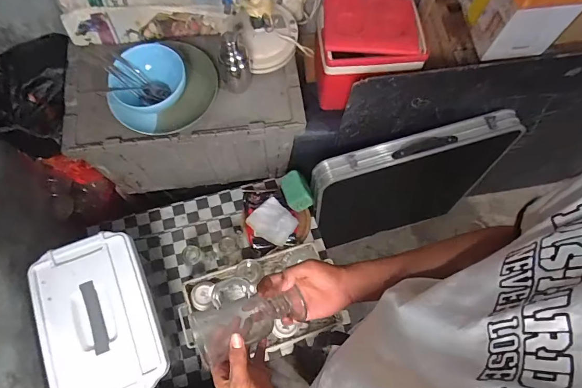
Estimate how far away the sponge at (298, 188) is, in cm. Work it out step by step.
Edge pixels: (288, 172), (303, 211)
True size ~ 12.4 cm
Size in the image = sqrt((303 - 288)**2 + (211 - 172)**2) = 42 px
Focal length ~ 350 px
Distance = focal length * true size / size in the image = 350 * 12.4 / 42 = 103.3 cm
